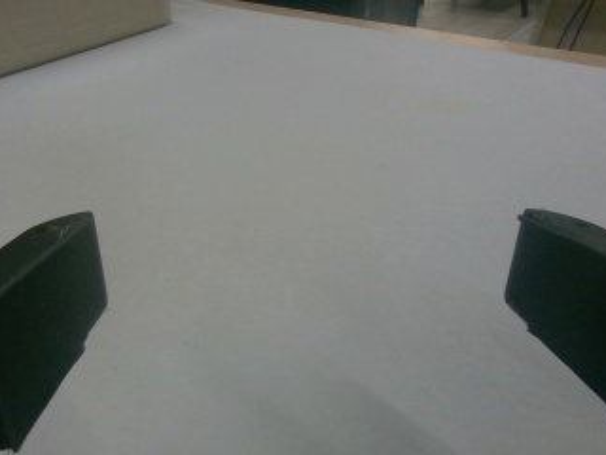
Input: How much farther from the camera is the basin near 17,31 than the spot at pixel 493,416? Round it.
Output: 9 inches
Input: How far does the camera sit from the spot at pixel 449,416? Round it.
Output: 5 inches
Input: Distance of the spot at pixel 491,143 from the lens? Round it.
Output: 10 inches
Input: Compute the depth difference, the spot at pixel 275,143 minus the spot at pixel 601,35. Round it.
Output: -39 inches
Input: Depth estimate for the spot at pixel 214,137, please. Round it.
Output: 11 inches
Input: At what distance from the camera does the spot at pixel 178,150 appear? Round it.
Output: 10 inches
